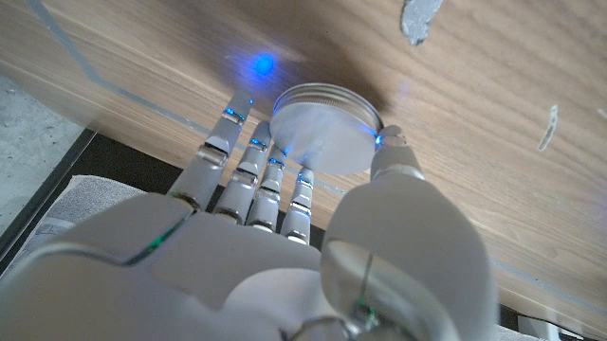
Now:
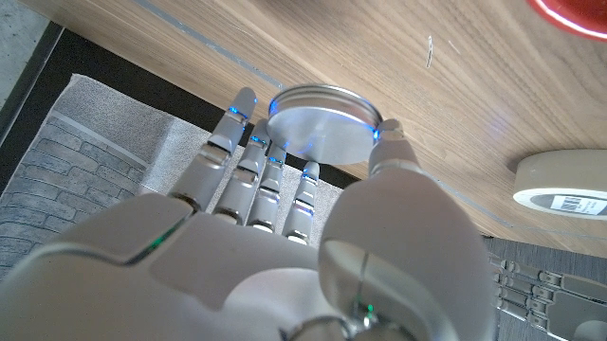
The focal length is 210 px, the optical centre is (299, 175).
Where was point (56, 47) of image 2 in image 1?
[86, 150]
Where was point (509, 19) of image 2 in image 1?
out of view
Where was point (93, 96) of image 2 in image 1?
[105, 196]
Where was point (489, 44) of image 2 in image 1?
out of view
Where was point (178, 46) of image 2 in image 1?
[190, 141]
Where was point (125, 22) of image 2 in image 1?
[140, 123]
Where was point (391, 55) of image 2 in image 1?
[469, 136]
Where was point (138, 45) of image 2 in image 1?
[155, 143]
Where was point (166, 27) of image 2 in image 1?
[176, 125]
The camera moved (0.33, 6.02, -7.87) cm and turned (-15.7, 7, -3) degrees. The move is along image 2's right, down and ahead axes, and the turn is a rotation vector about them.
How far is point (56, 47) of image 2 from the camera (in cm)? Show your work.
Match in image 1: (86, 150)
Lens distortion: small, but non-square pixels can throw off triangulation
Estimated depth ≈ 44.0 cm
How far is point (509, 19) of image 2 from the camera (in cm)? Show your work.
Match in image 1: out of view, so can't triangulate
Estimated depth ≈ 16.1 cm
